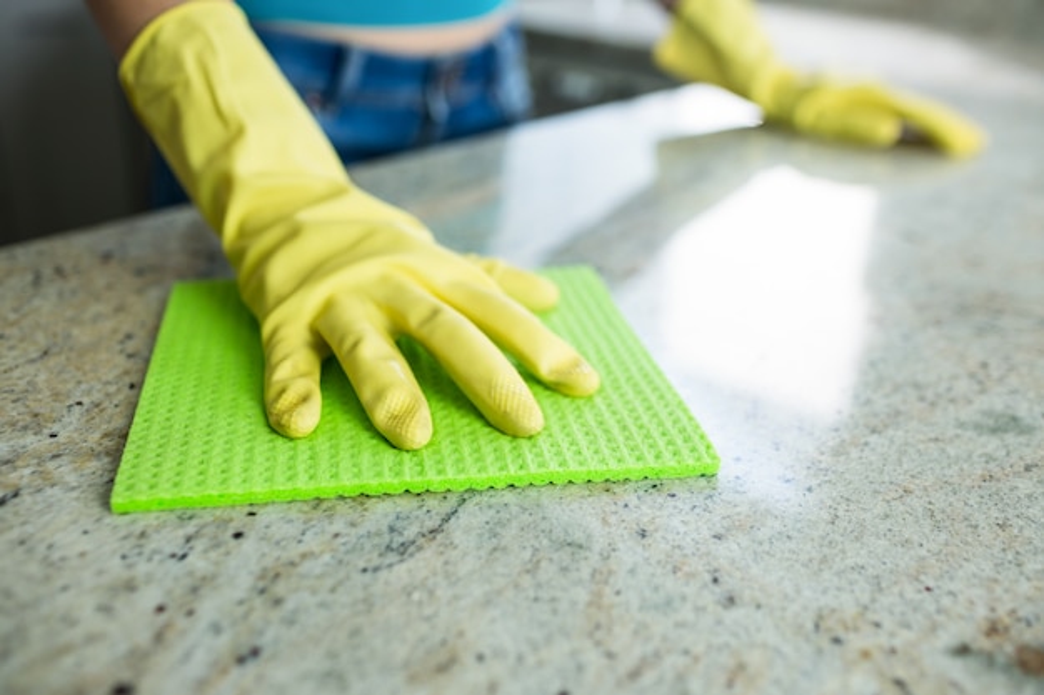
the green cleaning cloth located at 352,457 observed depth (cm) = 48.8
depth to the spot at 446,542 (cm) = 45.8
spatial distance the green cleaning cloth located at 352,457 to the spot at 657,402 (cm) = 11.2
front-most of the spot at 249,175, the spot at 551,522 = spot at 551,522
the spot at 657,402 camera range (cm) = 52.6
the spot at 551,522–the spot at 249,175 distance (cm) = 21.7
